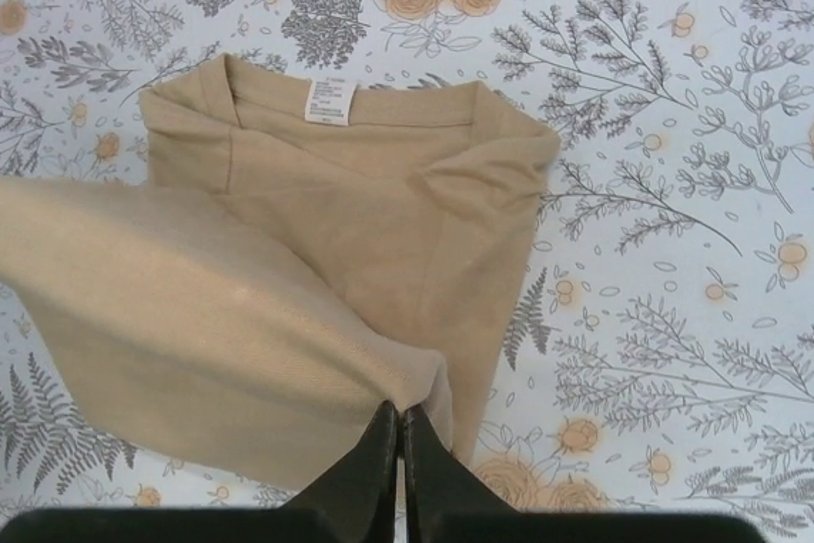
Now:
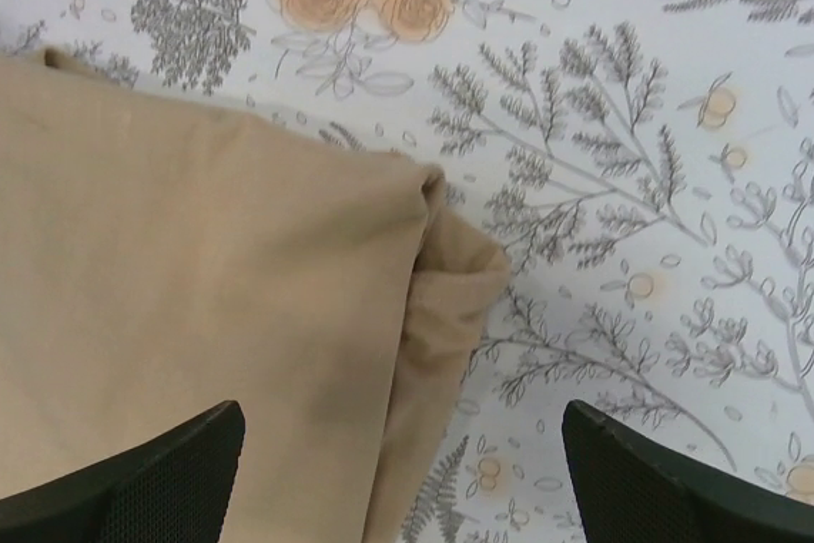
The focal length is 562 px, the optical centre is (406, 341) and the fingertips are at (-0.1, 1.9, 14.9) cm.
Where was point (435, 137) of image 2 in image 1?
[499, 71]
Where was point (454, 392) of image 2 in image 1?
[531, 237]
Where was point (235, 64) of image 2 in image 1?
[357, 47]
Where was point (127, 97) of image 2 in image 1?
[281, 80]
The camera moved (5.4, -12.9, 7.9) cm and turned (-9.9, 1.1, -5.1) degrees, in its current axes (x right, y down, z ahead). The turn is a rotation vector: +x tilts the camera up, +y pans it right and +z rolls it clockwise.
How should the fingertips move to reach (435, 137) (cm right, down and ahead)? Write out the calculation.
Match in image 1: (499, 71)
Lens distortion: small
Corrected for the turn = (499, 71) rotated by (9.9, -1.1, 5.1) degrees = (528, -49)
Parallax in y = -49 - 137 = -186 px
Pixels from centre = -49 - 341 = -390 px
Depth = (focal length * move down - pixels from centre * move ahead) / parallax = (562 * (-12.9) - (-390) * 7.9) / (-186) = (-7249.8 - (-3081)) / (-186) = -4168.8 / (-186) = 22.4 cm
Right of the camera = (x - centre x) * depth / focal length = (435 - 406) * 22.4 / 562 = 1.2 cm
Down from the camera = (y - centre y) * depth / focal length = (137 - 341) * 22.4 / 562 = -8.1 cm
Offset = (right, down, depth) - fingertips = (1.2, -8.1, 22.4) - (-0.1, 1.9, 14.9) = (1.3, -10.0, 7.5) cm
If I closed now, would that point be between the fingertips? no
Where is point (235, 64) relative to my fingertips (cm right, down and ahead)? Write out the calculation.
Match in image 1: (357, 47)
Lens distortion: small
Corrected for the turn = (357, 47) rotated by (9.9, -1.1, 5.1) degrees = (374, -95)
Parallax in y = -95 - 64 = -159 px
Pixels from centre = -95 - 341 = -436 px
Depth = (focal length * move down - pixels from centre * move ahead) / parallax = (562 * (-12.9) - (-436) * 7.9) / (-159) = (-7249.8 - (-3444.4)) / (-159) = -3805.4 / (-159) = 23.9 cm
Right of the camera = (x - centre x) * depth / focal length = (235 - 406) * 23.9 / 562 = -7.3 cm
Down from the camera = (y - centre y) * depth / focal length = (64 - 341) * 23.9 / 562 = -11.8 cm
Offset = (right, down, depth) - fingertips = (-7.3, -11.8, 23.9) - (-0.1, 1.9, 14.9) = (-7.2, -13.7, 9.0) cm
If I closed now, would that point be between the fingertips? no
